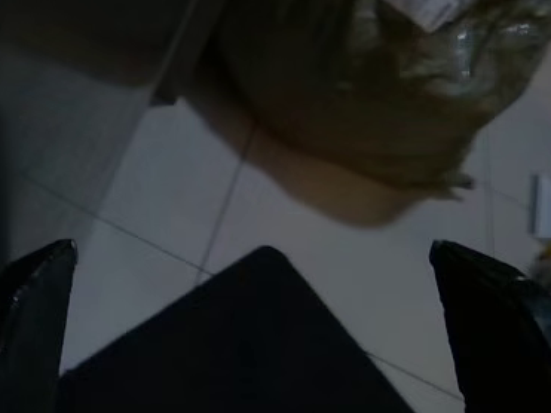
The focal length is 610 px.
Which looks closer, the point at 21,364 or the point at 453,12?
the point at 21,364

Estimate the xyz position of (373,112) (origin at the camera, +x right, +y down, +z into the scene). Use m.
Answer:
(0.157, -0.152, 0.982)

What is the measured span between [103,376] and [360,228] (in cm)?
53.7

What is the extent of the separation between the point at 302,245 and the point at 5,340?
0.95 metres

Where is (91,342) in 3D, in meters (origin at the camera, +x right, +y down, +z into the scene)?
(-0.243, 0.180, 0.779)

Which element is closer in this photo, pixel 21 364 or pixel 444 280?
pixel 21 364

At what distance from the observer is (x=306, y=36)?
36.55 inches

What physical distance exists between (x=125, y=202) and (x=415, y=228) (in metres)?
0.57

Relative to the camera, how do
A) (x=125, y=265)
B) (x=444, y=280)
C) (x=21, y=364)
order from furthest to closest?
1. (x=125, y=265)
2. (x=444, y=280)
3. (x=21, y=364)

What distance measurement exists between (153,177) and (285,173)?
10.04 inches

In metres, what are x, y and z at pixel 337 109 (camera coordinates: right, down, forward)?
(0.101, -0.159, 0.990)

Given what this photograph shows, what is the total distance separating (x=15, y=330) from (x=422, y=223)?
1.16 m

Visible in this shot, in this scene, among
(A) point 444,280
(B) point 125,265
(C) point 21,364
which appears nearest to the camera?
(C) point 21,364

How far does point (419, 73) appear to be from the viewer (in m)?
0.92

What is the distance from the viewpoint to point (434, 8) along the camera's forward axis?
2.939 ft

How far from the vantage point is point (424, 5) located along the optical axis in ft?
2.93

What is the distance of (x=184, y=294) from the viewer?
873 millimetres

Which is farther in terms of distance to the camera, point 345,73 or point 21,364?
point 345,73

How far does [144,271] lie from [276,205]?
0.27 meters

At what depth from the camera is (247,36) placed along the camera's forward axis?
3.171 feet

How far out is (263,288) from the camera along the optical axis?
0.94 m

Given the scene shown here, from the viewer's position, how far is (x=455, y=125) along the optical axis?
100.5cm

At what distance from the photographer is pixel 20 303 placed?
0.08 metres
